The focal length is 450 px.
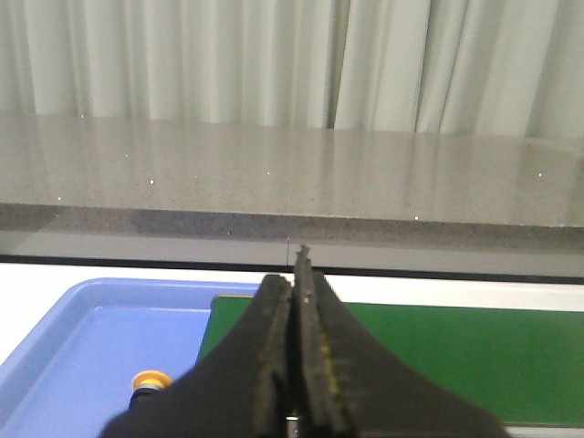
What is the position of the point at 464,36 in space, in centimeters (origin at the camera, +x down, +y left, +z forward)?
(-36.9, -38.6, 101.7)

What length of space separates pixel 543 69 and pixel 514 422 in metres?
0.94

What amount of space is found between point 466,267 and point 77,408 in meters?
0.52

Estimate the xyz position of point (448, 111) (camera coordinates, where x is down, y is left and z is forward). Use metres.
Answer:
(-0.212, -0.371, 1.077)

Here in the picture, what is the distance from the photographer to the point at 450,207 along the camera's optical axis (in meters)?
0.68

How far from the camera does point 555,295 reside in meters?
0.64

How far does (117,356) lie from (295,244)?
0.890ft

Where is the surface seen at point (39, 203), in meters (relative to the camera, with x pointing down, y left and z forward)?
(0.004, 0.344, 0.618)

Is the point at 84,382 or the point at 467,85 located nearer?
the point at 84,382

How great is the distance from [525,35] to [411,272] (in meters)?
0.68

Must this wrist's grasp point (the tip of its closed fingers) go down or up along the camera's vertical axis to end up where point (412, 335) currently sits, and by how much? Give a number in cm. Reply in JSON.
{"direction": "down", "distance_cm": 9.4}

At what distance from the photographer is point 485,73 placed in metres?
1.05

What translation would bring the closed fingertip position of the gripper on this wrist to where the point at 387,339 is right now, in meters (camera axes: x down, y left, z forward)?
(0.096, -0.088, 0.302)

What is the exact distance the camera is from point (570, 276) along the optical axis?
26.18 inches

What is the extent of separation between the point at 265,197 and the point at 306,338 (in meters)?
0.60

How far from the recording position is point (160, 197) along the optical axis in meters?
0.66

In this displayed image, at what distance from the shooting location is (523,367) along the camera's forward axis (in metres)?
0.39

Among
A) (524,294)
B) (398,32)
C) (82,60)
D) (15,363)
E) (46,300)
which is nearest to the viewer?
(15,363)

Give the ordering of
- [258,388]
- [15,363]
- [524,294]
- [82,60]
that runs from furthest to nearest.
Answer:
[82,60] > [524,294] > [15,363] > [258,388]

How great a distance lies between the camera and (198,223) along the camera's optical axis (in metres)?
0.63

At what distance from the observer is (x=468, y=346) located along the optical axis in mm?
415

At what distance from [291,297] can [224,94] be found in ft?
3.44

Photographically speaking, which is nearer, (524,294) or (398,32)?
(524,294)

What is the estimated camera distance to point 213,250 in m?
0.65

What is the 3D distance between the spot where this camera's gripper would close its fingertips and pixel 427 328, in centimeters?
35.7

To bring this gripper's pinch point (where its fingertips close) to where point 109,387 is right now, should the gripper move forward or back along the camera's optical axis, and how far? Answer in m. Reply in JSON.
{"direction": "forward", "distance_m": 0.323}

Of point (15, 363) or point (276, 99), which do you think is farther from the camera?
point (276, 99)
